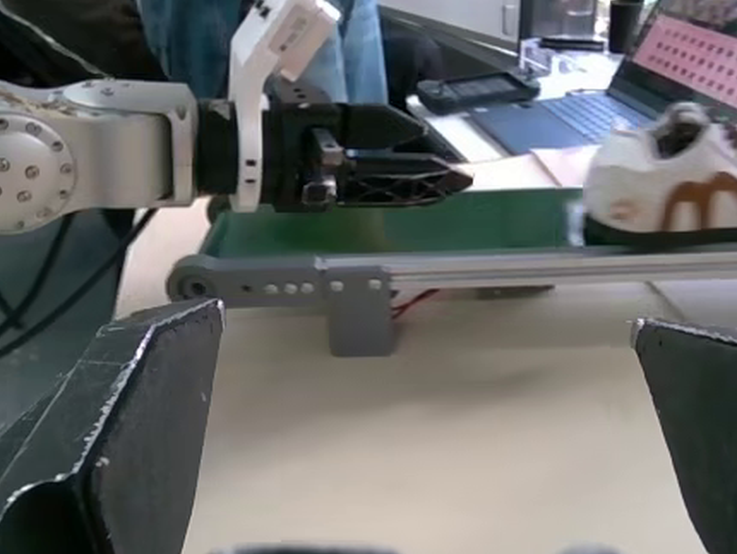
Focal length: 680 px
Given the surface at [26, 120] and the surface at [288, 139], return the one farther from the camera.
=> The surface at [288, 139].
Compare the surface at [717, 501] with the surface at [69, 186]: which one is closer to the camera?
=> The surface at [717, 501].
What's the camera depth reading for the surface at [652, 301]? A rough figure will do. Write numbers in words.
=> Seventeen inches.
